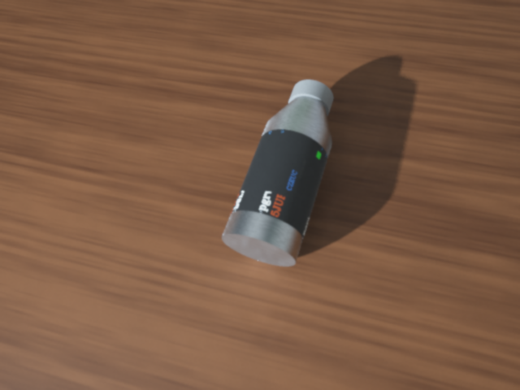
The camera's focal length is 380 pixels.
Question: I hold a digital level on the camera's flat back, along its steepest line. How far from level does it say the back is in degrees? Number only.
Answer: 26

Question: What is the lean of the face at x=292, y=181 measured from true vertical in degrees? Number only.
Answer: 67

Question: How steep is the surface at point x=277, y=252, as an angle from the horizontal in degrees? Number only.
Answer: 90

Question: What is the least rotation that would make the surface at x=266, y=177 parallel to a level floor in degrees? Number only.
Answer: 14

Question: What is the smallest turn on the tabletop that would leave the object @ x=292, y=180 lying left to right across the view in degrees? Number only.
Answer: 71

